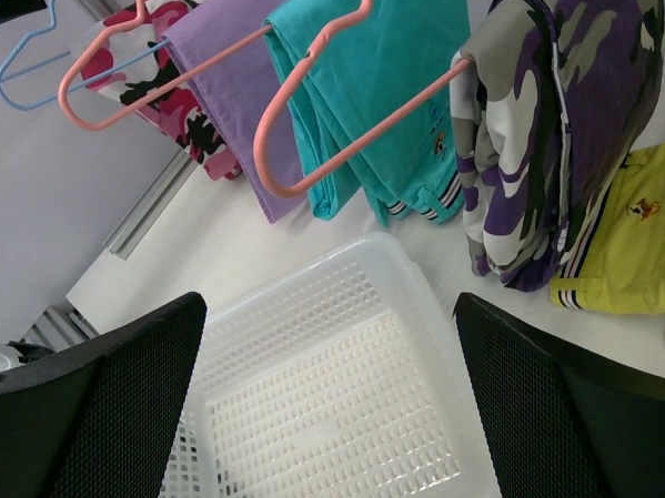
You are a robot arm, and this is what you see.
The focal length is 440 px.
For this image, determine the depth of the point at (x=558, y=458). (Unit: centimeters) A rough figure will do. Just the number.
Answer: 8
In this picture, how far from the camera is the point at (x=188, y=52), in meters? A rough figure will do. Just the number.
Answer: 0.43
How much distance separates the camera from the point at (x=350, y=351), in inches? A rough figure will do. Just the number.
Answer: 19
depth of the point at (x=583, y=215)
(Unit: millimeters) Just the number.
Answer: 339
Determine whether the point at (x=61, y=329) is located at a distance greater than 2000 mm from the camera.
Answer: no
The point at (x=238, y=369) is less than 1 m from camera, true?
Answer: yes
